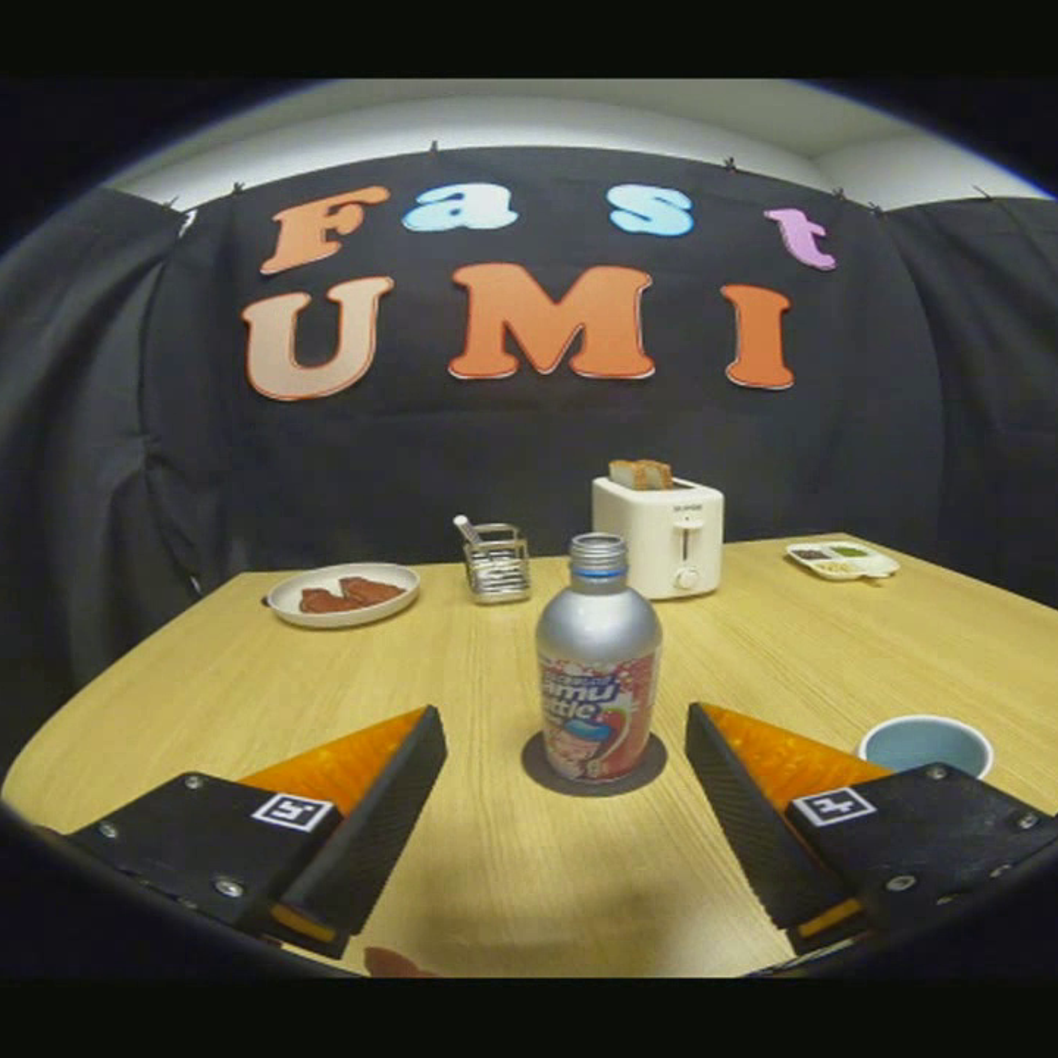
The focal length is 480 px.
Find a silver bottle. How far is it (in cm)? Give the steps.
Pixel: (600, 626)
Endpoints: (538, 658), (660, 658)
Span in the image = 660 − 538 = 122 px
True span ≈ 6.0 cm
Distance from the camera = focal length × true span ÷ span in the image = 480 × 6.0 ÷ 122 = 23.6 cm
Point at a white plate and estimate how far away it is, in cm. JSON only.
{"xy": [325, 578], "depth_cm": 60.6}
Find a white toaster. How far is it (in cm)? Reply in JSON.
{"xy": [664, 519], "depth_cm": 51.4}
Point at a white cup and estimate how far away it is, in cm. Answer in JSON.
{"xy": [907, 744], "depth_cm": 17.4}
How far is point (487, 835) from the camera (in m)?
0.222
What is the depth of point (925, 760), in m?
0.165
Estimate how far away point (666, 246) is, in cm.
62.2
